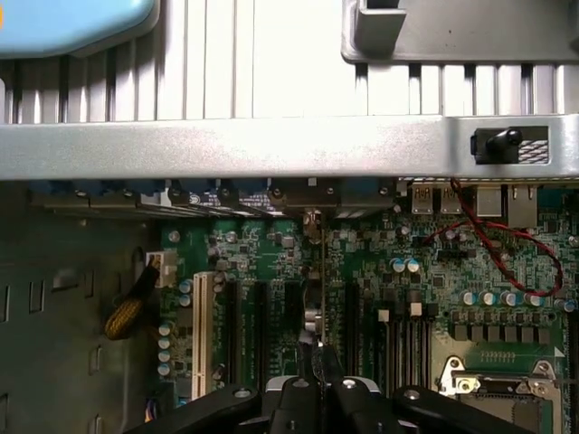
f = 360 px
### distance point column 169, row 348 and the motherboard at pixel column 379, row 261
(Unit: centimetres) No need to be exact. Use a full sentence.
As the crow flies, point column 169, row 348 to the motherboard at pixel column 379, row 261 is 16 cm.

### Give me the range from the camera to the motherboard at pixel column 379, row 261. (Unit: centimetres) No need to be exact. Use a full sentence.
The camera sees the motherboard at pixel column 379, row 261 at a depth of 24 cm.

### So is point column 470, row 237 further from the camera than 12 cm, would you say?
yes

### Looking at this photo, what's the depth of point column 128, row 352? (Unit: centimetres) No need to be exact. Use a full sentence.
From where the picture was taken, point column 128, row 352 is about 23 cm away.

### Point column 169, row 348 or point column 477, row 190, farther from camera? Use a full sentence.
Depth comparison of point column 169, row 348 and point column 477, row 190: the farther is point column 169, row 348.

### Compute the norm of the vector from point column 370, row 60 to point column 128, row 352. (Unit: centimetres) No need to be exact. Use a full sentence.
Taking depth into account, point column 370, row 60 and point column 128, row 352 are 26 cm apart.

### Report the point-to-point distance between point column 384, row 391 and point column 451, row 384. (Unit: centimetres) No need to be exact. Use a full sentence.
Measured in 3D, the distance from point column 384, row 391 to point column 451, row 384 is 4 cm.

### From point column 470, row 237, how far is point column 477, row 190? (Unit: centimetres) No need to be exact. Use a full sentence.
Going straight from point column 470, row 237 to point column 477, row 190 covers 4 cm.

